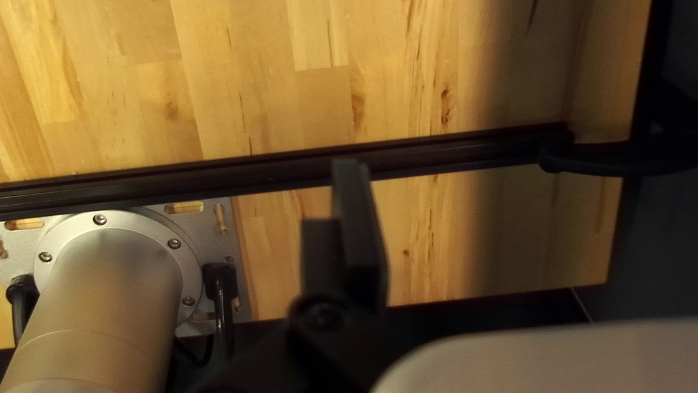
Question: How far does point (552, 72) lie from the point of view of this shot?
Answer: 0.453 m

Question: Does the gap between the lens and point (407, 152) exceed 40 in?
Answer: nope

